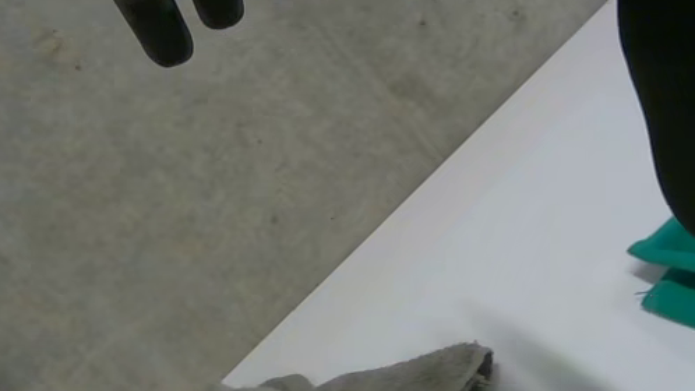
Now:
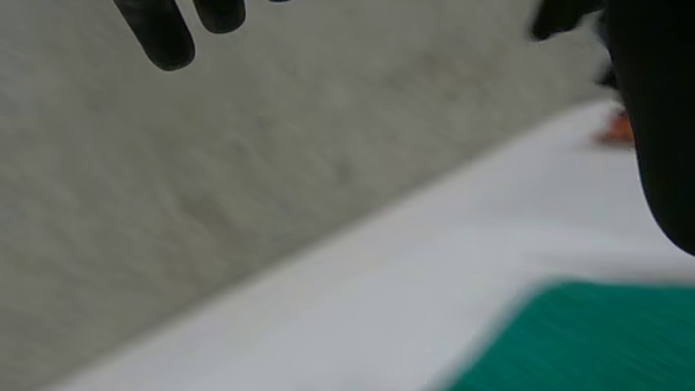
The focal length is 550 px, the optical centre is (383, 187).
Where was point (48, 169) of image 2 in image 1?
[282, 90]
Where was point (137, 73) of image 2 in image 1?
out of view
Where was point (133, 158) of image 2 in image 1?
[341, 61]
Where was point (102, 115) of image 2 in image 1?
[306, 31]
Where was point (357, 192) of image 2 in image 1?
[536, 33]
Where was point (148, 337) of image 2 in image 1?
[400, 206]
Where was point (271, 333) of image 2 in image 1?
[521, 160]
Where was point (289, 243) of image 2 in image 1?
[489, 98]
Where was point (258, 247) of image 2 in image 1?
[464, 109]
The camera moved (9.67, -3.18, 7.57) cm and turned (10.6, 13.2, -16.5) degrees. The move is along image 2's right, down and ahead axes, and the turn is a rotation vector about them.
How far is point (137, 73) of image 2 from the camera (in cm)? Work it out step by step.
Same point in image 1: out of view, so can't triangulate
Depth ~ 60.1 cm
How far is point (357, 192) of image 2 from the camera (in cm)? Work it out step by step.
Same point in image 1: (536, 33)
Lens distortion: small
Without the rotation = (536, 33) rotated by (-10.6, -13.2, 16.5) degrees = (425, 170)
Shift in x = 425 - 357 = 68 px
Pixels from centre = 425 - 383 = 42 px
Depth = (focal length * move right - pixels from centre * move ahead) / shift = (550 * 9.67 - 42 * 7.57) / 68 = (5318.5 - 317.94) / 68 = 5000.56 / 68 = 73.5 cm
